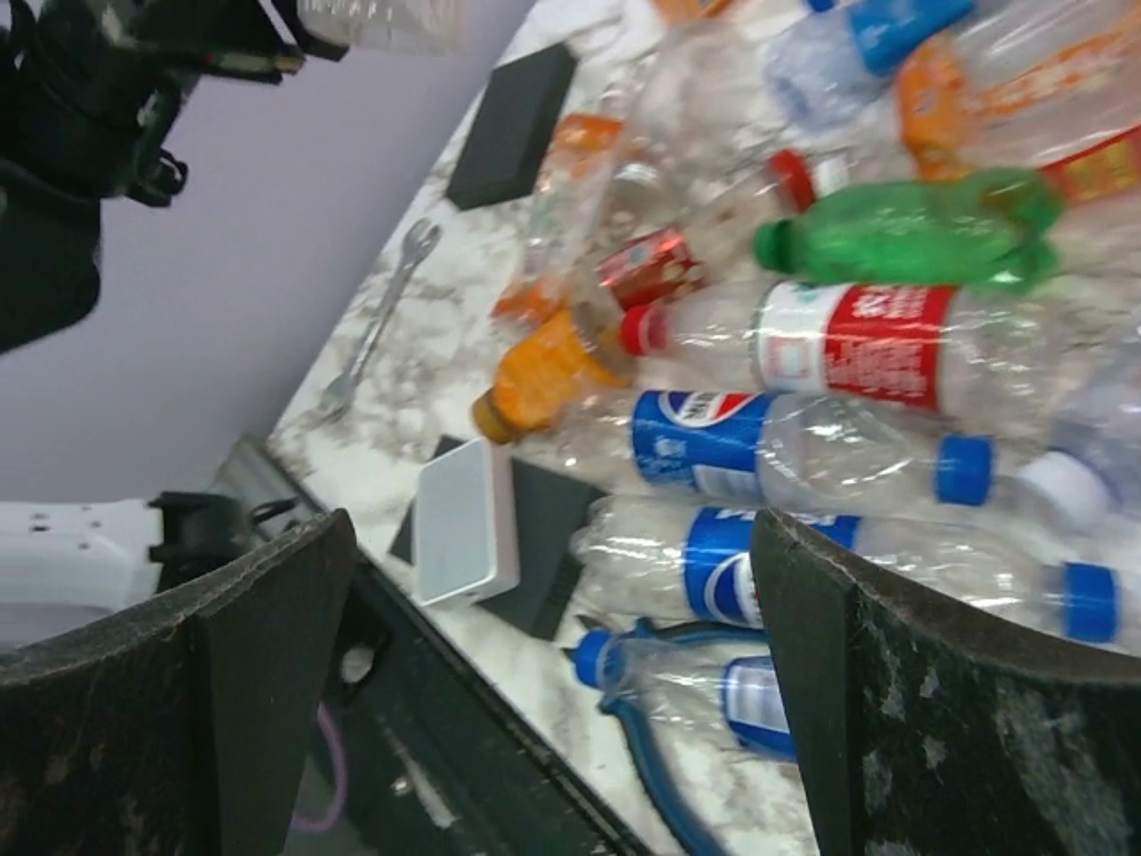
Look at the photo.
checking depth order, the green cap @ 774,236 or the green-capped bottle @ 972,230 nearer the camera?
1. the green-capped bottle
2. the green cap

1

Next: overall length of the green-capped bottle @ 972,230.
1. 93.4 cm
2. 12.5 cm
3. 47.8 cm
4. 24.5 cm

2

